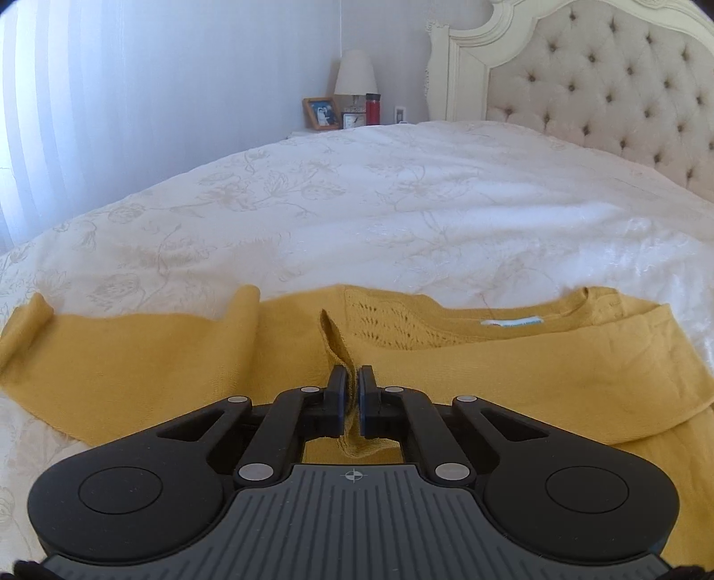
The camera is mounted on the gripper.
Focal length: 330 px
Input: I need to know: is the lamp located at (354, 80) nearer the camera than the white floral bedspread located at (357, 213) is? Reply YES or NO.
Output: NO
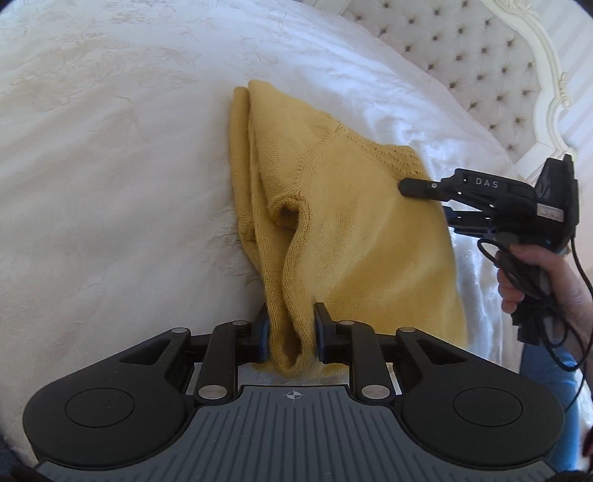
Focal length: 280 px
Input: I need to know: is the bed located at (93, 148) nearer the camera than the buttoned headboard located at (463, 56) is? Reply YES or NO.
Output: YES
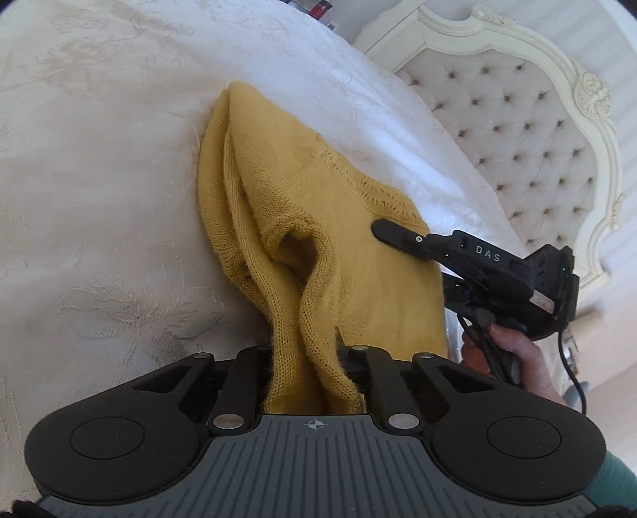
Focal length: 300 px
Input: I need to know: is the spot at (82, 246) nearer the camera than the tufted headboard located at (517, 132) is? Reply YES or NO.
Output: YES
